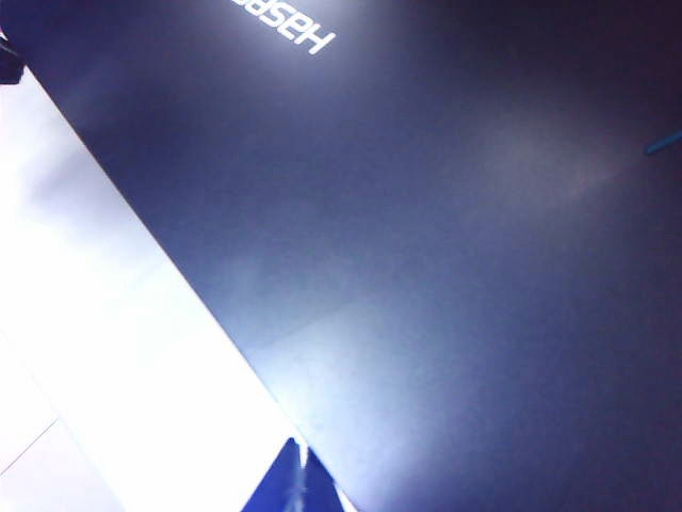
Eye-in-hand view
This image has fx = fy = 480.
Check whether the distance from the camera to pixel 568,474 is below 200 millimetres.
Yes.

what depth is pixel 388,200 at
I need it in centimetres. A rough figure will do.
11

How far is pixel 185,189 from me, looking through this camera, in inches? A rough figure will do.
5

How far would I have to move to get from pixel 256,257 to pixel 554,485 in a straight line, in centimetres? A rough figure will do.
7

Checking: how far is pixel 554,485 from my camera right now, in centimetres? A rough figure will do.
8

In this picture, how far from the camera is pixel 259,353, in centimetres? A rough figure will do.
10

